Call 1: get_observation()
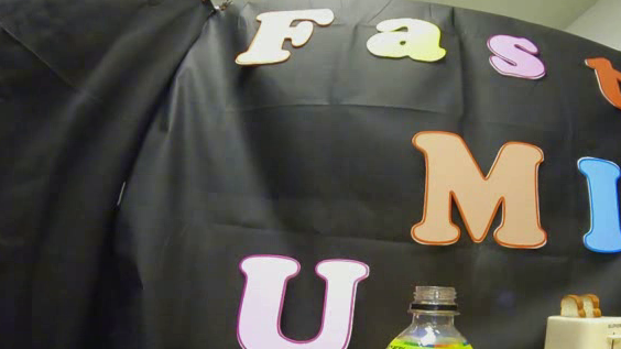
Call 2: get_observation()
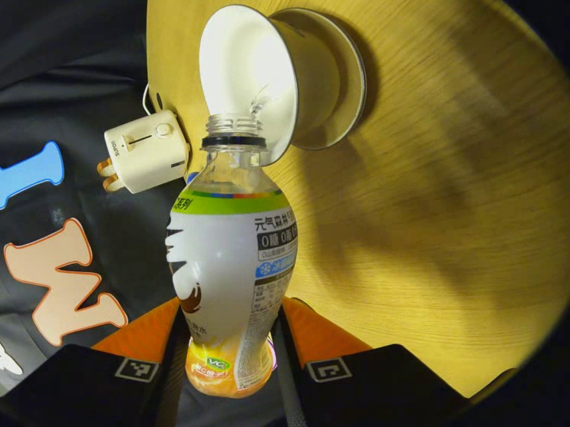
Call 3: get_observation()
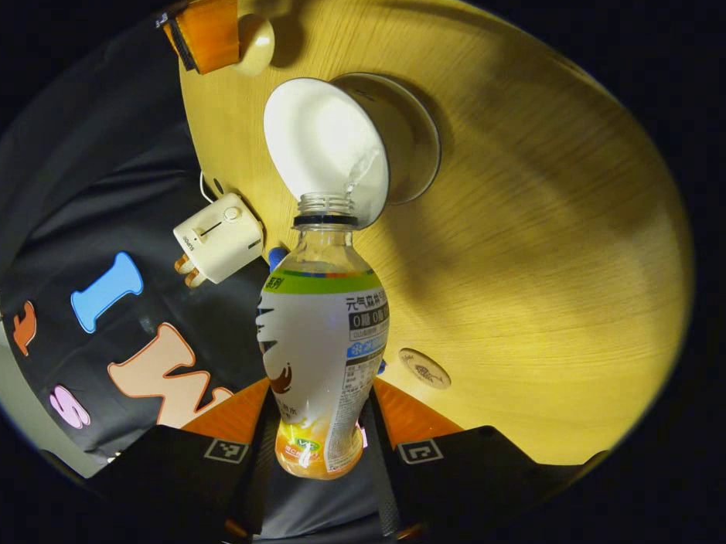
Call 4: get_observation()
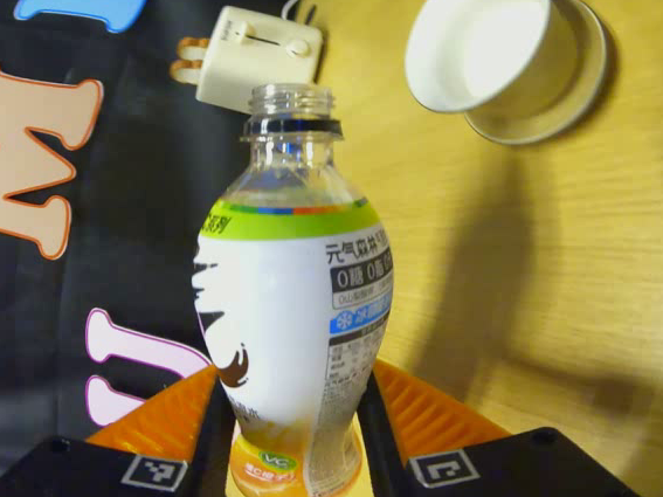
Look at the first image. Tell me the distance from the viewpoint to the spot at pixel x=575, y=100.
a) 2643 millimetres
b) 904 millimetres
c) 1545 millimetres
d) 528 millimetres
b) 904 millimetres
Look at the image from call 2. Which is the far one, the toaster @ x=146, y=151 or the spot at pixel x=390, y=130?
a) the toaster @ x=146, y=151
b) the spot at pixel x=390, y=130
a) the toaster @ x=146, y=151
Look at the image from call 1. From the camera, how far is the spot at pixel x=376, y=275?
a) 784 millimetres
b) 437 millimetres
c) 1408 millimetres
a) 784 millimetres
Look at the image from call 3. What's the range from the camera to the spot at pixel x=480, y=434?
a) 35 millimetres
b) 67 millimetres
b) 67 millimetres
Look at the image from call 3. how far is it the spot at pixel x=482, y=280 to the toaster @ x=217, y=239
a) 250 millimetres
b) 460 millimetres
b) 460 millimetres
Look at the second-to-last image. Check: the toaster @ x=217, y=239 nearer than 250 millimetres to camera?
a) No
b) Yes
a) No
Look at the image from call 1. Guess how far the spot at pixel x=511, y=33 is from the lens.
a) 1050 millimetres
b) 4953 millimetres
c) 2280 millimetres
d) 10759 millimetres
a) 1050 millimetres
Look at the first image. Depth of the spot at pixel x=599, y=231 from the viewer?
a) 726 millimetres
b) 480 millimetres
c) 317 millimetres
a) 726 millimetres
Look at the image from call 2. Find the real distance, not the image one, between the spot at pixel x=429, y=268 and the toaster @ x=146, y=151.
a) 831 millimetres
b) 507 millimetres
b) 507 millimetres
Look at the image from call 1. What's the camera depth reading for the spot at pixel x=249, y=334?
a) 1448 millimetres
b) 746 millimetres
b) 746 millimetres
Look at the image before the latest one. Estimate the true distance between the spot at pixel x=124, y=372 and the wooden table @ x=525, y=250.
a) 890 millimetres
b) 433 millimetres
a) 890 millimetres
